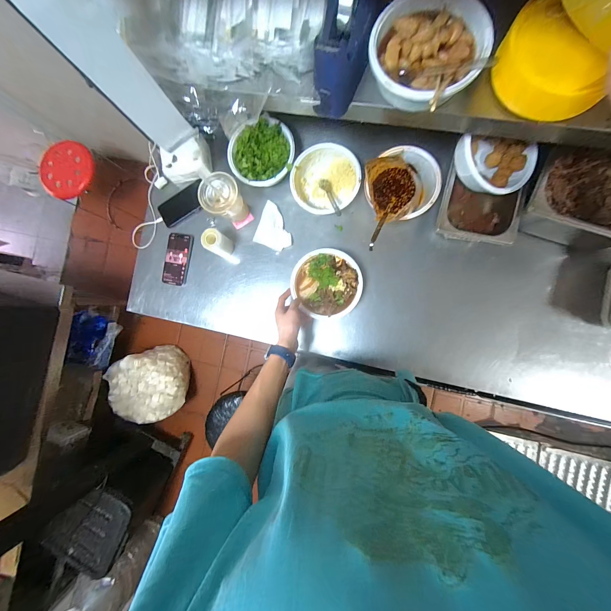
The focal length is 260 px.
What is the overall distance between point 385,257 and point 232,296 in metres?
0.43

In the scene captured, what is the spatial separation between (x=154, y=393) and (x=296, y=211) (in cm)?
121.2

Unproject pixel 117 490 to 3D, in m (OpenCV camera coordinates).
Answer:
(-0.866, 0.854, 1.185)

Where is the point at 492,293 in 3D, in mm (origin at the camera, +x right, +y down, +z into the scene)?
(465, -30, 639)

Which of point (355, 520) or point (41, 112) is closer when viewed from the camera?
point (355, 520)

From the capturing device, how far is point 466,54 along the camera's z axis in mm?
388

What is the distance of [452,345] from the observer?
0.64m

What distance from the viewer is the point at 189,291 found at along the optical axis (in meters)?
0.72

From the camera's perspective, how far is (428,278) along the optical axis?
66.3cm

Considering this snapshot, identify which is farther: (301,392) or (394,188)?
(394,188)

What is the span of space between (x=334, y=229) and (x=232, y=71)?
0.37m

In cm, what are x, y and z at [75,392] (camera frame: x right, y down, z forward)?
(-118.5, 44.6, 132.1)

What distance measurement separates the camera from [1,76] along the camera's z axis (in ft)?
4.29

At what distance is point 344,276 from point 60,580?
201.3cm

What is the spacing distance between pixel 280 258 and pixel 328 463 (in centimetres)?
52.3

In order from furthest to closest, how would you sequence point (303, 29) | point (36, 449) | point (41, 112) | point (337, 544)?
point (41, 112) → point (36, 449) → point (303, 29) → point (337, 544)

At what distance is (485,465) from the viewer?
0.26 m

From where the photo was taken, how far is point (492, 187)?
0.51m

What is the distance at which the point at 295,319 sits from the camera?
0.55 meters

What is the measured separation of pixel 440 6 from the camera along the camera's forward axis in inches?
15.42

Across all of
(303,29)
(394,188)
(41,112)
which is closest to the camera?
(303,29)

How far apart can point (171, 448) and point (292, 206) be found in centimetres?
146.6

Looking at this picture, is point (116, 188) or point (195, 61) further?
point (116, 188)
